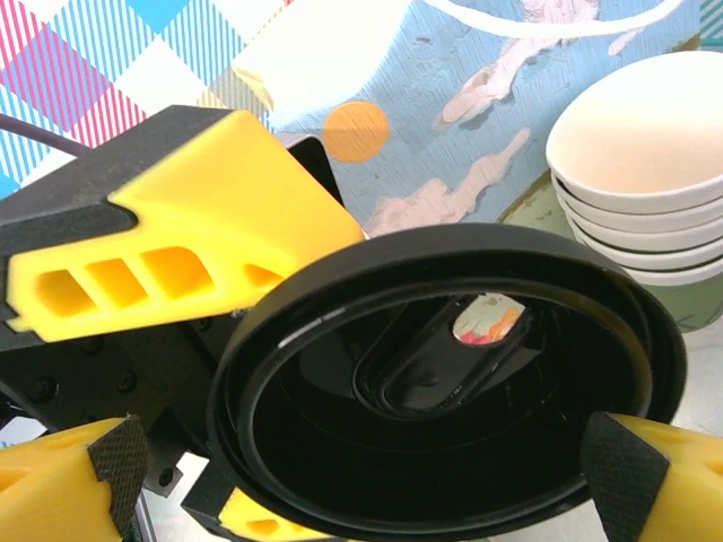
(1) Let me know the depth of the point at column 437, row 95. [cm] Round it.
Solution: 20 cm
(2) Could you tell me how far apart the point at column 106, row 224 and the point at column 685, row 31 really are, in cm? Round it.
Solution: 30 cm
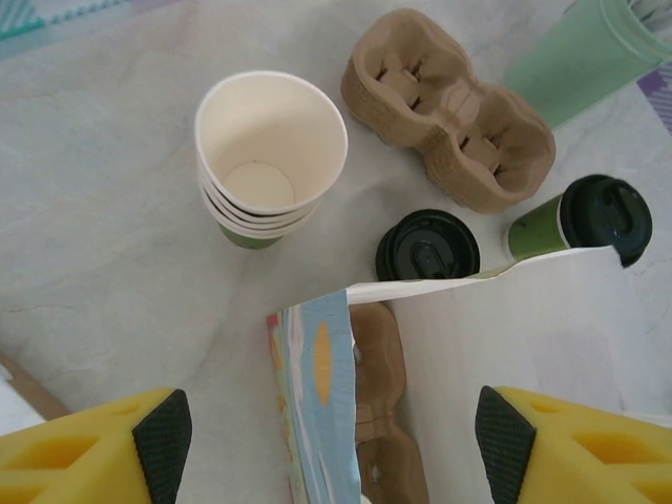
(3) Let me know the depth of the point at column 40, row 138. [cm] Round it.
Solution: 37 cm
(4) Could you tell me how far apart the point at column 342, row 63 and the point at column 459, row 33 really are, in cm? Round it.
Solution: 17 cm
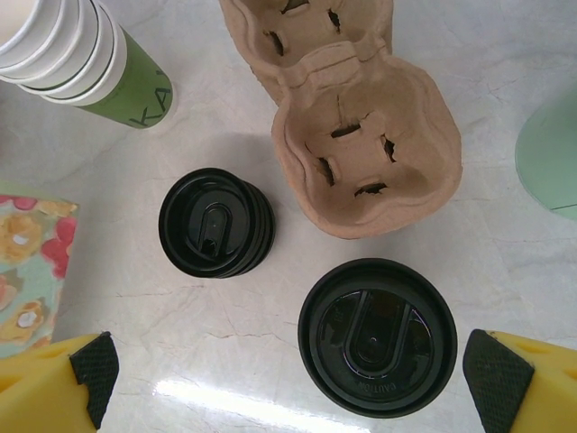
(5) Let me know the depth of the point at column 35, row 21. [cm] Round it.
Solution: 21 cm
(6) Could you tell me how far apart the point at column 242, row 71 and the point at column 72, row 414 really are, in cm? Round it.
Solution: 34 cm
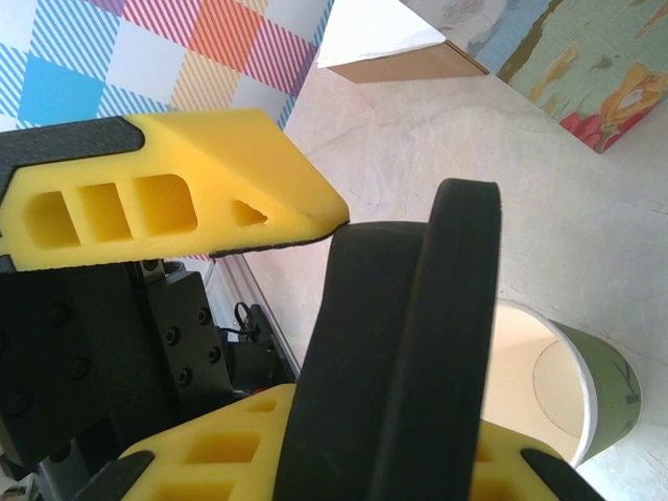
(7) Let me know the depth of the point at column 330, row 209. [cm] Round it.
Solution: 8 cm
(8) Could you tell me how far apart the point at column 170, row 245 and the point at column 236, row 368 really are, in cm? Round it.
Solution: 46 cm
